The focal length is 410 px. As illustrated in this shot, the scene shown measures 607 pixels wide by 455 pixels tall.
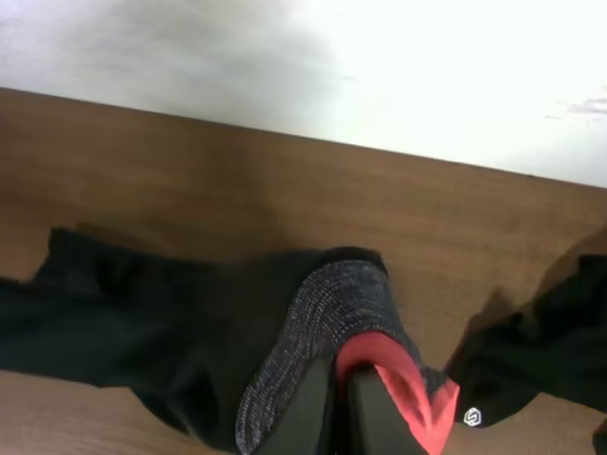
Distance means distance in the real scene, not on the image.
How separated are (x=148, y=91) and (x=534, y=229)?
0.507 metres

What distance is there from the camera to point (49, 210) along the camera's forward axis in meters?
0.547

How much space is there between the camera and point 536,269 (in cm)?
44.7

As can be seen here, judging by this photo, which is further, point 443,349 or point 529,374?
point 443,349

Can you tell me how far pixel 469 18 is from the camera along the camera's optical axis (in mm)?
312

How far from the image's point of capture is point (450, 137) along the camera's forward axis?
46.0cm

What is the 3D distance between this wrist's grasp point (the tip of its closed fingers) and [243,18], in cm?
36.9

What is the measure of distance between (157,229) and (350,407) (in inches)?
19.29

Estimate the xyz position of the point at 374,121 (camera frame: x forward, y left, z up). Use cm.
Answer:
(47.2, -8.4, 12.3)

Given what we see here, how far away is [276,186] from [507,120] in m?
0.277

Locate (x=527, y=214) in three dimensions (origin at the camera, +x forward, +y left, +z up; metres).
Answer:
(0.471, -0.271, 0.016)

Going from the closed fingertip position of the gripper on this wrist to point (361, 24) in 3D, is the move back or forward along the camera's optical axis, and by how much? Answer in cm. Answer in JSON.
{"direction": "forward", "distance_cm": 25.3}

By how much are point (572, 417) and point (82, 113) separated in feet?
2.326

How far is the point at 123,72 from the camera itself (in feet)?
1.686

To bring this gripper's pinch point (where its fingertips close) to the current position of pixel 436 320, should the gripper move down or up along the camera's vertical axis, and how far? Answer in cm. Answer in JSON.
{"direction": "down", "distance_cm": 6.8}

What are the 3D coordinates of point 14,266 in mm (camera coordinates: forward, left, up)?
(524, 347, -47)

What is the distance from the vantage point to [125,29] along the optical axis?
437 mm

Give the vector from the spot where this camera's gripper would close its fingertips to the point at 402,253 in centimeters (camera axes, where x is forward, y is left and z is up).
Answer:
(37.8, -10.9, 0.4)

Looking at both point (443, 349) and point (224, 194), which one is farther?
point (224, 194)

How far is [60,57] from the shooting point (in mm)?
518

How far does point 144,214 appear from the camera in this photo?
52.9 cm

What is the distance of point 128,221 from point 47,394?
20.7cm

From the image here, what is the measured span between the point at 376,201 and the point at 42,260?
0.412 meters

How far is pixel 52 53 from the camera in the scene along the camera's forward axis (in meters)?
0.513

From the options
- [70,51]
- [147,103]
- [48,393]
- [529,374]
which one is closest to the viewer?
[529,374]

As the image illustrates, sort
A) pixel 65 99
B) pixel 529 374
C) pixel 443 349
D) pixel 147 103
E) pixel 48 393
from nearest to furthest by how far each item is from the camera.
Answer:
pixel 529 374 < pixel 443 349 < pixel 48 393 < pixel 147 103 < pixel 65 99

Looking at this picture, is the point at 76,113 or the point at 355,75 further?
the point at 76,113
